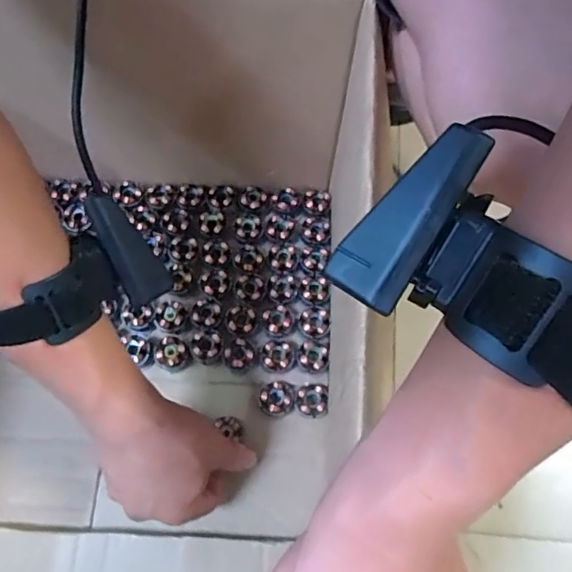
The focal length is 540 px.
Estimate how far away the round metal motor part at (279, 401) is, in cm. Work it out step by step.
Endpoints: (257, 398), (296, 398)
Actual size ≈ 3.4 cm
Size in pixels = 296 − 257 = 39 px
Depth = focal length × actual size / size in pixels = 540 × 3.4 / 39 = 47.1 cm
